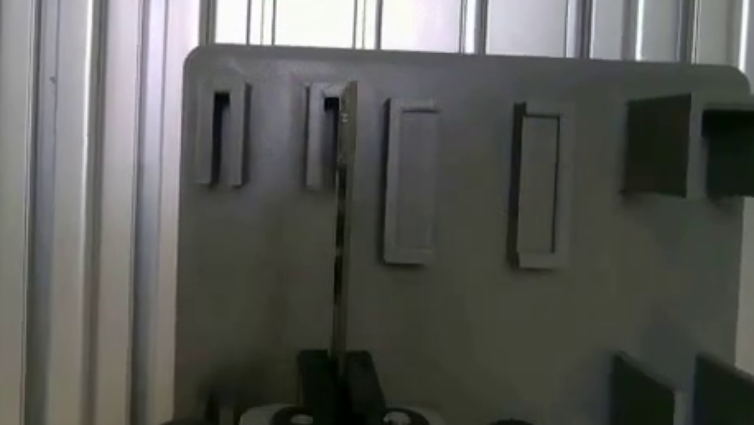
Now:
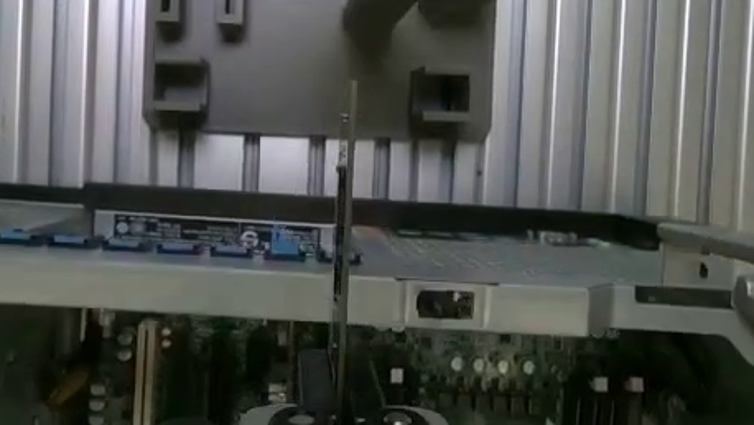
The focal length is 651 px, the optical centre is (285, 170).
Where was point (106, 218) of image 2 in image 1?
out of view
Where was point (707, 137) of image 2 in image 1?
out of view
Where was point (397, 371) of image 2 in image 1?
out of view
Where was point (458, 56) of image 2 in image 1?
out of view
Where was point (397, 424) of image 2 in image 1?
on the gripper
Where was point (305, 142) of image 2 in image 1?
out of view
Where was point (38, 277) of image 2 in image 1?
out of view
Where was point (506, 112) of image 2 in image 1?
out of view
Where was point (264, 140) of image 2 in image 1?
out of view
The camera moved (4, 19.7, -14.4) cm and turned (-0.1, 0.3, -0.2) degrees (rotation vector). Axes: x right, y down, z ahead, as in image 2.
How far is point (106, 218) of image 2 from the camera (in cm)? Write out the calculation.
In image 1: out of view, so can't triangulate
Estimated depth: about 37.4 cm
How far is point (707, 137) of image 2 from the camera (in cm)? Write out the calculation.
In image 1: out of view, so can't triangulate
Estimated depth: about 39.3 cm
